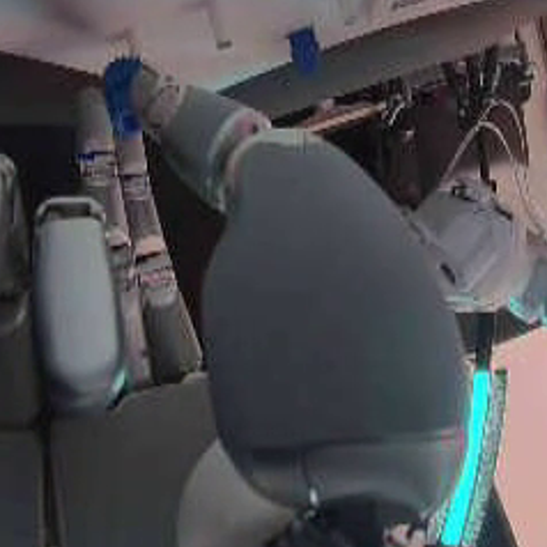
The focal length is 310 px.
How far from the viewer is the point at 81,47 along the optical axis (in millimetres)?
105

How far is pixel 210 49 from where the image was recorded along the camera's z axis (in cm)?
17.0

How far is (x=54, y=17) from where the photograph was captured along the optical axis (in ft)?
0.254

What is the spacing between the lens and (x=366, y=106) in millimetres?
1505

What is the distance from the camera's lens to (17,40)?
0.251 ft

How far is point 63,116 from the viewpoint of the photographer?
18.7cm

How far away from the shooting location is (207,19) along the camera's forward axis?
13.2cm

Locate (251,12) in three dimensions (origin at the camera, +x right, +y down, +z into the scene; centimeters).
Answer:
(-0.8, -11.0, 14.1)

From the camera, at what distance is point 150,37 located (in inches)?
4.98

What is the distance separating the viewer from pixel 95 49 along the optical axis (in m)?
0.112
